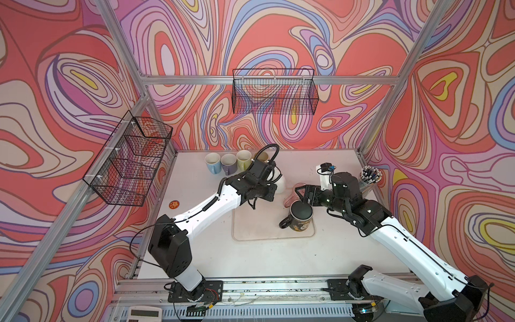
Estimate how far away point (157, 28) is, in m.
0.768
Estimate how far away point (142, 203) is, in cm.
68.7
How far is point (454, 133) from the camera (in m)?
0.669
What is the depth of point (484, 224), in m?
0.587
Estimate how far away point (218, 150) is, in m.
1.234
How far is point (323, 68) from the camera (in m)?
0.906
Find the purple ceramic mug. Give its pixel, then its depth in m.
(229, 164), 1.060 m
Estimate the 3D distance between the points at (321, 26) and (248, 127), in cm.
57.7
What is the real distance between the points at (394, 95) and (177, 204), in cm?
119.4
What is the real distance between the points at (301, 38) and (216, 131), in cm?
63.5
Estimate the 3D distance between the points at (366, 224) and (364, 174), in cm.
45.2
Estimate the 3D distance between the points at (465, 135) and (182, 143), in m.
1.290
